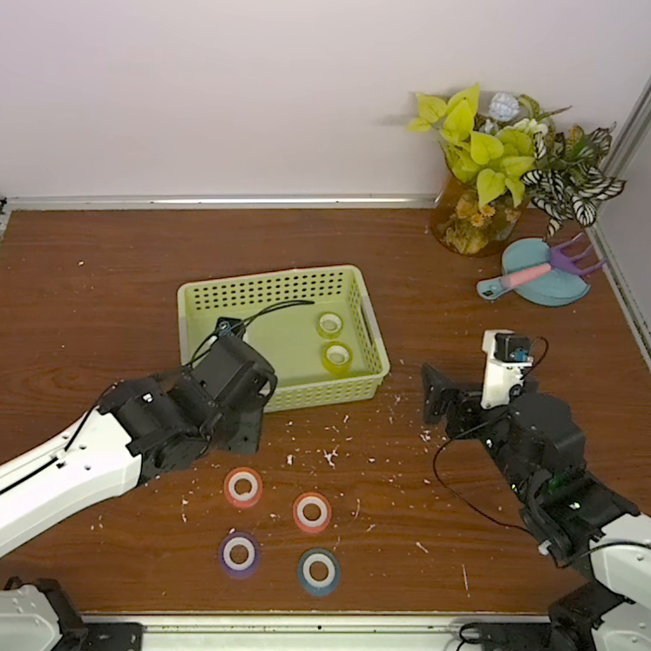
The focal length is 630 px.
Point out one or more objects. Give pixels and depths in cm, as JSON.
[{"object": "pink purple toy rake", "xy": [559, 261], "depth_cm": 113.3}, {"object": "blue tape roll", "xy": [319, 568], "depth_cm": 81.2}, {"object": "amber vase with flowers", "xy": [469, 226], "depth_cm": 110.4}, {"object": "green leafy plant", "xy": [556, 174], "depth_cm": 91.3}]
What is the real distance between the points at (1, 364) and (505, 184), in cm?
81.5
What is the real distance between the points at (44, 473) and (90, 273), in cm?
67.5
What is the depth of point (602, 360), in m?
1.016
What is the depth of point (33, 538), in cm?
49.4
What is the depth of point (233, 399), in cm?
60.9
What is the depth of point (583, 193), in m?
0.943
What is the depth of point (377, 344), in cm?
93.4
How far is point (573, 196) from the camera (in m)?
0.919
